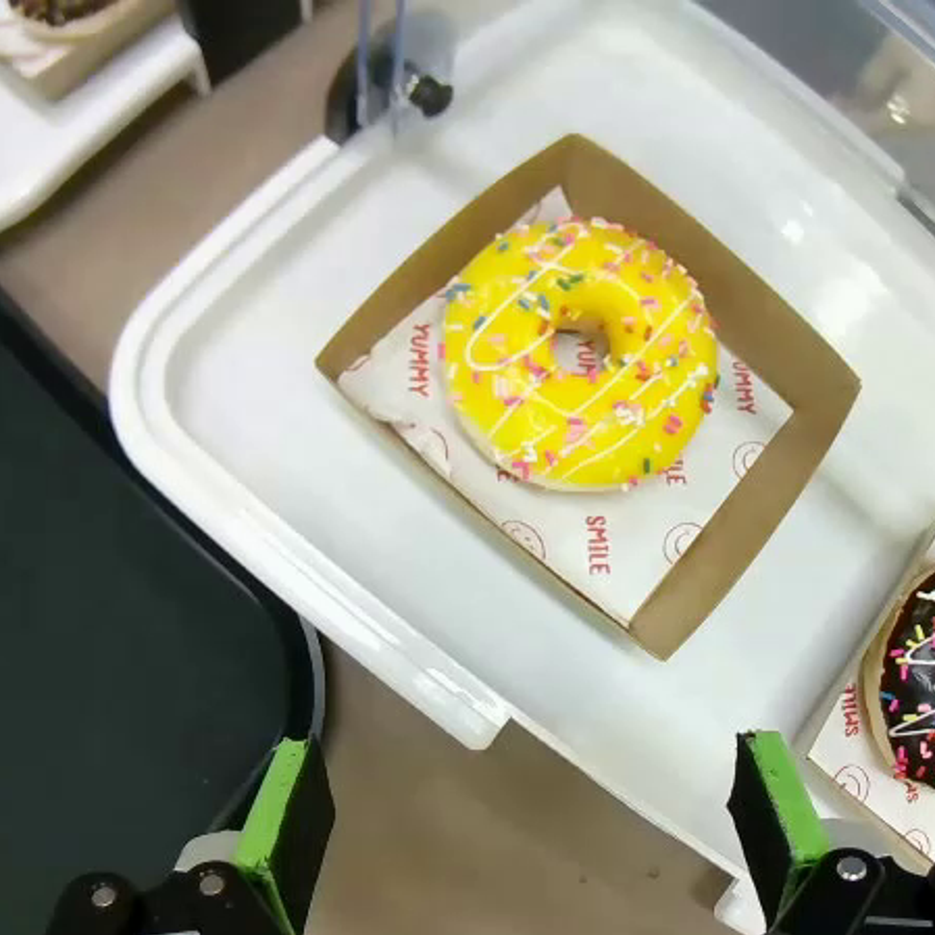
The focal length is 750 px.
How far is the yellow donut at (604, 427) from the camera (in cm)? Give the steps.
Actual size: about 8.7 cm
Opposite edges: (446, 354), (715, 354)
Apparent size = 715 - 446 = 269 px
Distance from the camera = focal length * actual size / apparent size = 750 * 8.7 / 269 = 24.3 cm
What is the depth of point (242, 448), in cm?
23.2
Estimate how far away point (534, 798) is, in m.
0.245
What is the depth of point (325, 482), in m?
0.239
